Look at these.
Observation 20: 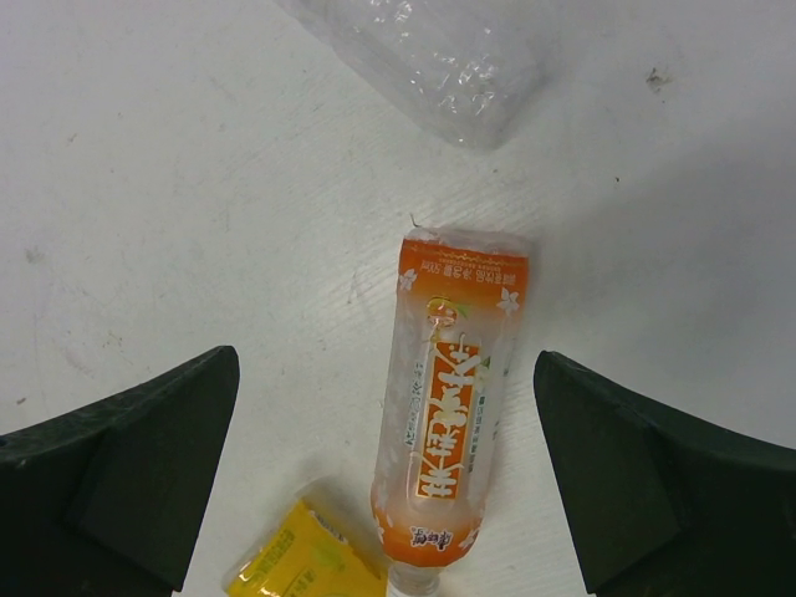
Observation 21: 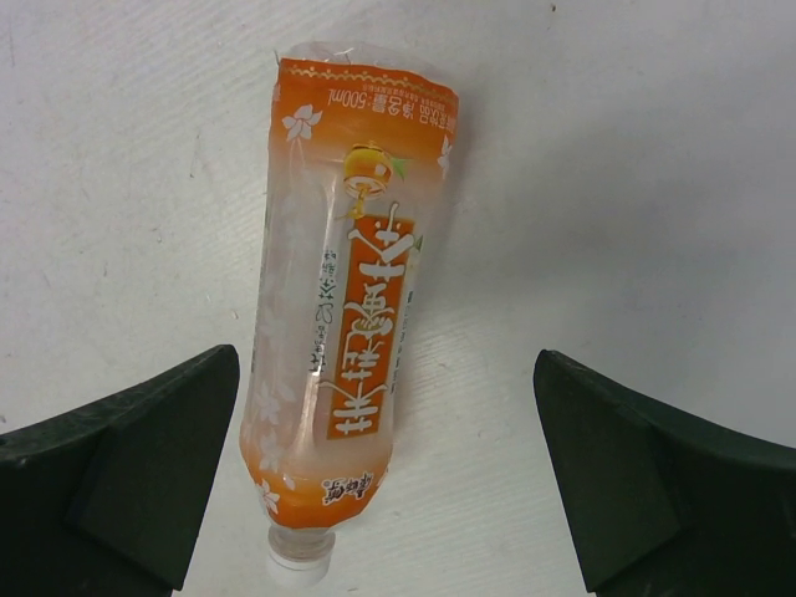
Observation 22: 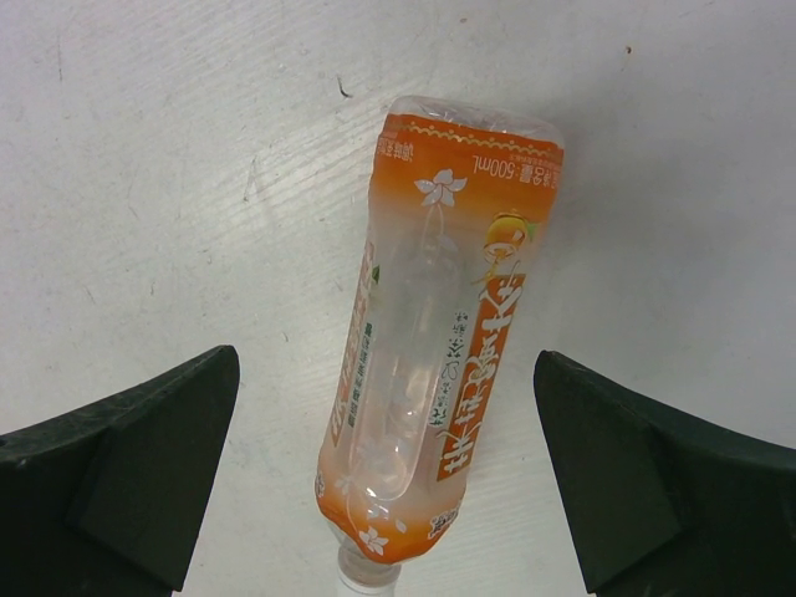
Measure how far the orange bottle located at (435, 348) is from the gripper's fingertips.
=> 21 millimetres
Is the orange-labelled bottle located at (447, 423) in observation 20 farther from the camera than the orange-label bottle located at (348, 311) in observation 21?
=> yes
